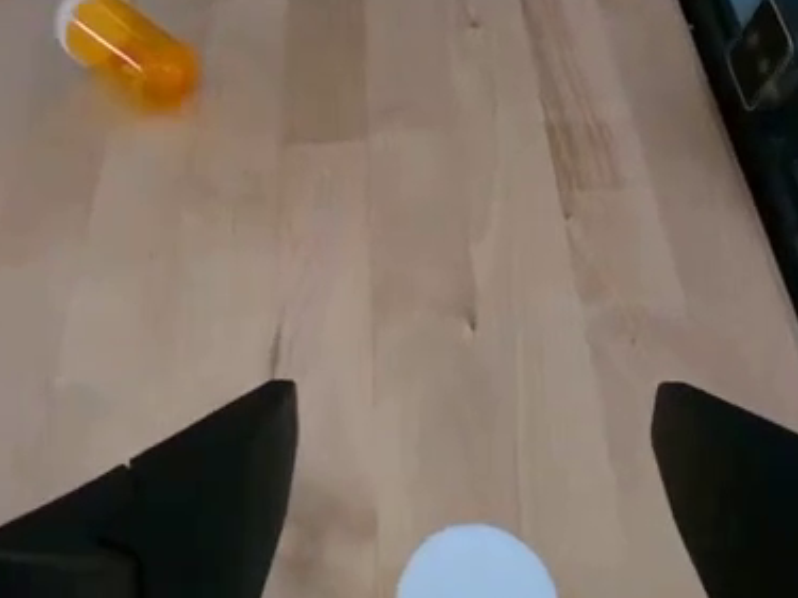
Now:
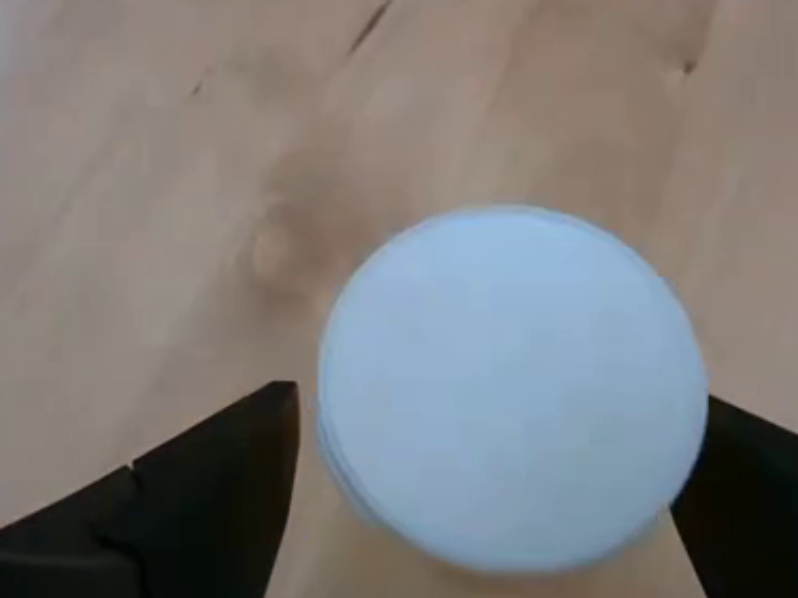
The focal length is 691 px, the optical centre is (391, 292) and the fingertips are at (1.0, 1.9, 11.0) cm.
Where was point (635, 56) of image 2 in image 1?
[441, 327]
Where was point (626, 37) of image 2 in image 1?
[432, 314]
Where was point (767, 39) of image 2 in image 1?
[507, 290]
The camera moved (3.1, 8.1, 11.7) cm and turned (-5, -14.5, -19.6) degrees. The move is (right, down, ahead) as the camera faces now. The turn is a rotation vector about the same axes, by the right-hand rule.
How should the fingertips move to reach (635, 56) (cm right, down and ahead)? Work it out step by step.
Match in image 1: (441, 327)
Lens distortion: small
With the camera's turn undone = (441, 327) rotated by (5, 14.5, 19.6) degrees = (615, 314)
Shift in y = 314 - 56 = 258 px
Pixels from centre = 314 - 292 = 22 px
Depth = (focal length × move down - pixels from centre × move ahead) / shift = (691 × 8.1 - 22 × 11.7) / 258 = (5597.1 - 257.4) / 258 = 5339.7 / 258 = 20.7 cm
Right of the camera = (x - centre x) × depth / focal length = (635 - 391) × 20.7 / 691 = 7.3 cm
Down from the camera = (y - centre y) × depth / focal length = (56 - 292) × 20.7 / 691 = -7.1 cm
From the fingertips = (right, down, depth) - fingertips = (7.3, -7.1, 20.7) - (1.0, 1.9, 11.0) = (6.3, -9.0, 9.7) cm
Is that point where the fingertips would close? no
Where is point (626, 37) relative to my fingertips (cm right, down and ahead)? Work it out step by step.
Match in image 1: (432, 314)
Lens distortion: small
With the camera's turn undone = (432, 314) rotated by (5, 14.5, 19.6) degrees = (611, 298)
Shift in y = 298 - 37 = 261 px
Pixels from centre = 298 - 292 = 6 px
Depth = (focal length × move down - pixels from centre × move ahead) / shift = (691 × 8.1 - 6 × 11.7) / 261 = (5597.1 - 70.2) / 261 = 5526.9 / 261 = 21.2 cm
Right of the camera = (x - centre x) × depth / focal length = (626 - 391) × 21.2 / 691 = 7.2 cm
Down from the camera = (y - centre y) × depth / focal length = (37 - 292) × 21.2 / 691 = -7.8 cm
From the fingertips = (right, down, depth) - fingertips = (7.2, -7.8, 21.2) - (1.0, 1.9, 11.0) = (6.2, -9.7, 10.2) cm
Is that point where the fingertips would close? no
